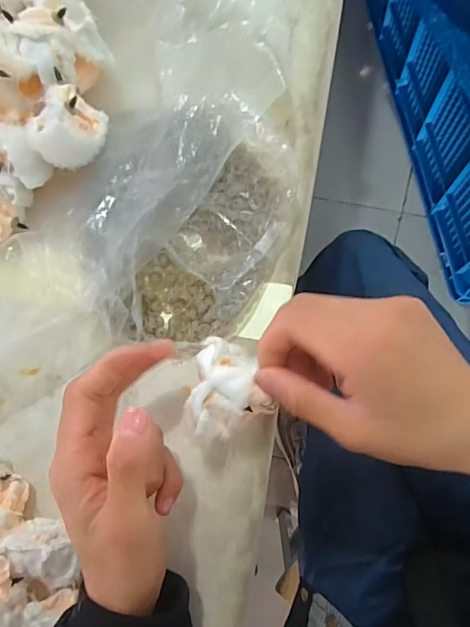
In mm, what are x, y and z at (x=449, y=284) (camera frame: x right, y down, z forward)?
(462, -46, 1016)

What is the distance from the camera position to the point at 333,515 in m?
0.45

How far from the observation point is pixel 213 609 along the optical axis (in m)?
0.28

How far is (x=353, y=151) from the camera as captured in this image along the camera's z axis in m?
1.14

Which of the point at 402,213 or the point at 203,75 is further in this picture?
the point at 402,213

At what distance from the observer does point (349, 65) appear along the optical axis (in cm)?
117.4

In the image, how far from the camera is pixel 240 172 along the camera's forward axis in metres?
0.35

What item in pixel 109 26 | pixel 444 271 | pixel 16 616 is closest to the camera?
pixel 16 616

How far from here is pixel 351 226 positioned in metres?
1.09

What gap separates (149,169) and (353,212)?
845 mm

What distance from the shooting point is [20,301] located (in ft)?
1.10

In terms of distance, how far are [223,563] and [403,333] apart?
0.644ft

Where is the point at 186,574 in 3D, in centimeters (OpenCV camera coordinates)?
(-3.4, 18.4, 28.5)

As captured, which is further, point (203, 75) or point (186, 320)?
point (203, 75)

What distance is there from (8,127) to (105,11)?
0.429 feet

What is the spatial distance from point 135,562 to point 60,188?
0.27 metres

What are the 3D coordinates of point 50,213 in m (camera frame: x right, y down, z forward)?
(-0.135, -0.067, 0.344)

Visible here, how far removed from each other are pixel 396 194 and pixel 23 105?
0.91 m

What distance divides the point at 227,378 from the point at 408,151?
1014mm

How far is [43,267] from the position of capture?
1.064 ft

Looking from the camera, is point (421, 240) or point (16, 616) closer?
point (16, 616)

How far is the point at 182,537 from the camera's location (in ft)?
0.96

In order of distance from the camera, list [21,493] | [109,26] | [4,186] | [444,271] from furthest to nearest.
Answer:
[444,271] → [109,26] → [4,186] → [21,493]
